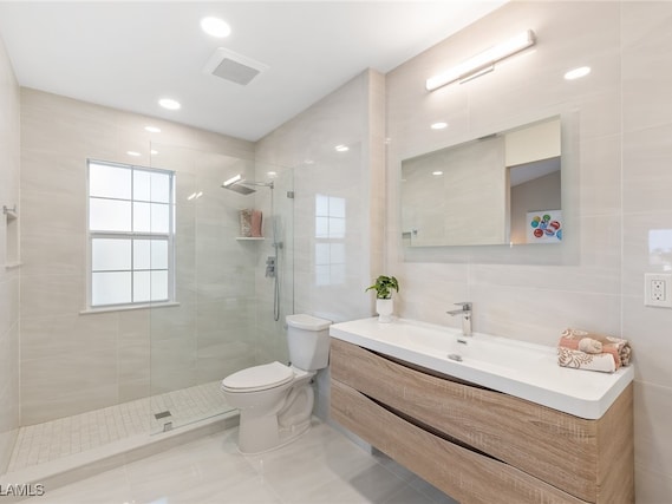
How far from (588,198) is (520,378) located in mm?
823

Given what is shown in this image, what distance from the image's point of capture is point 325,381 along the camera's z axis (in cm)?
257

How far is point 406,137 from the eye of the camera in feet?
6.95

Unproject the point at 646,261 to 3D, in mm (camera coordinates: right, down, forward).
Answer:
(1168, 36, 1232)

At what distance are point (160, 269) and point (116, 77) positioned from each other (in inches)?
54.4

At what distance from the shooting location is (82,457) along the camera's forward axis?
2.03 meters

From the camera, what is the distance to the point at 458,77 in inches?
70.6

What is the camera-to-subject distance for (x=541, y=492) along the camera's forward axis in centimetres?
105

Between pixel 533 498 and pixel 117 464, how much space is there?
7.45ft

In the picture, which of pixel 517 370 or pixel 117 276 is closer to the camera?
pixel 517 370

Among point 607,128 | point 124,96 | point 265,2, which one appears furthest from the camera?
point 124,96

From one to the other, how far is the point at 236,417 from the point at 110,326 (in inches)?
51.8

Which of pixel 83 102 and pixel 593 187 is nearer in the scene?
pixel 593 187

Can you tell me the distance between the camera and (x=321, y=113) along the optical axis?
2.66m

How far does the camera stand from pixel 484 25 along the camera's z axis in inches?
68.3

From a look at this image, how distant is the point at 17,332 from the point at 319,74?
9.17ft

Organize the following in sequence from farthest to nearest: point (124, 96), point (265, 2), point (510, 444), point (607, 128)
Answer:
point (124, 96) > point (265, 2) > point (607, 128) > point (510, 444)

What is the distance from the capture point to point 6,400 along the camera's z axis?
6.67 ft

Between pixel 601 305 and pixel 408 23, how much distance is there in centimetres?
167

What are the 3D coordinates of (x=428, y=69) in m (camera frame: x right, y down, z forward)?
(0.56, -1.11, 2.00)

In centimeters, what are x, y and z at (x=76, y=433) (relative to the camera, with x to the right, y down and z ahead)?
(-182, 128, 235)

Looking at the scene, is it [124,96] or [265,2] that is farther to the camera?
[124,96]

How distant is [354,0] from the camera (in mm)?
1642
